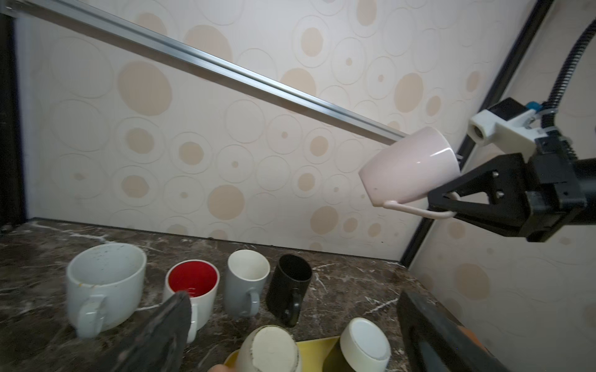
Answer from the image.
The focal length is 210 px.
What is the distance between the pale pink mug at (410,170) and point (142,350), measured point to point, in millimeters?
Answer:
273
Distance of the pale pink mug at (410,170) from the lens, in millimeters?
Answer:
252
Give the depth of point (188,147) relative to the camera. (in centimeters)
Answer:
53.6
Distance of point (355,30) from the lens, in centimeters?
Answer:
54.4
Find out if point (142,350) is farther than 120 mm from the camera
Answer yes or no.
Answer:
No
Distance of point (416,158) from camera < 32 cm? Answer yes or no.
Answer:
Yes
